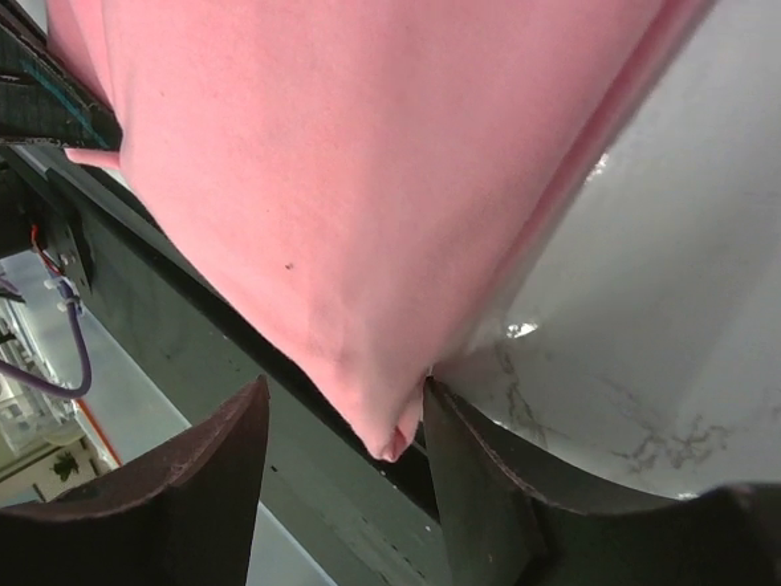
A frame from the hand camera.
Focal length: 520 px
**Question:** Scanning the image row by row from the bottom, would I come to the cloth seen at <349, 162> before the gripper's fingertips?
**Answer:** Nope.

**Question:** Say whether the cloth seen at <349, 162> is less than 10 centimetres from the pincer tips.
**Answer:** Yep.

